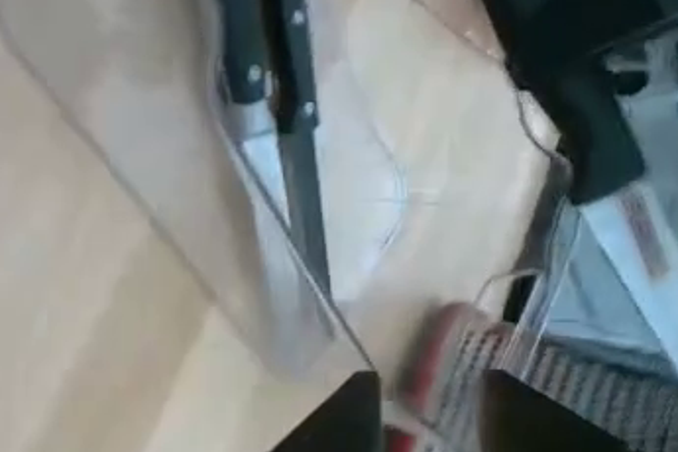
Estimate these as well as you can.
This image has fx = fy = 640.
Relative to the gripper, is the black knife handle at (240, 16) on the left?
yes
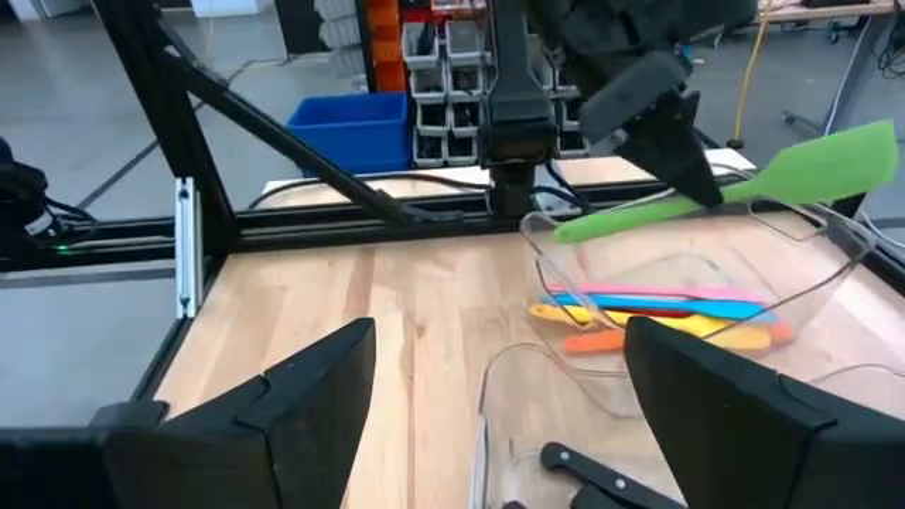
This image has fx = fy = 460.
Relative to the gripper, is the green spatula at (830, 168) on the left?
no
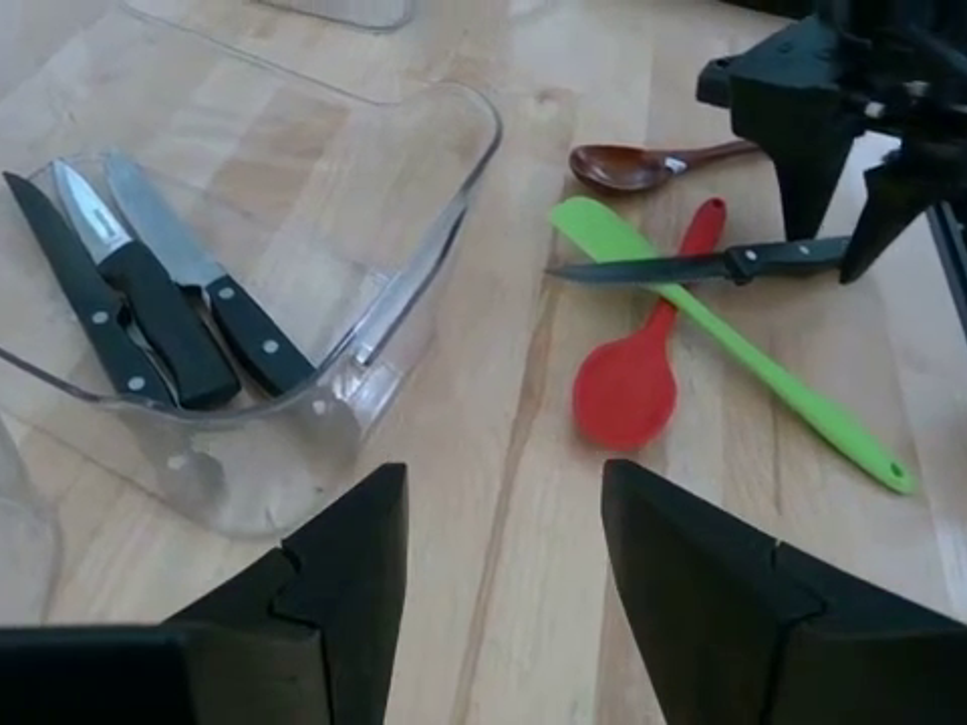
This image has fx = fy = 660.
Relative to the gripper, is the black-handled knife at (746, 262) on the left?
no
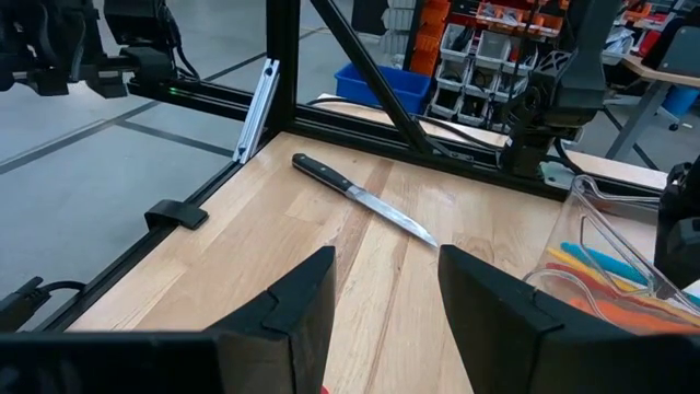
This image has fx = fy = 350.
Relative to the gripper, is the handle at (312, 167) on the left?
yes
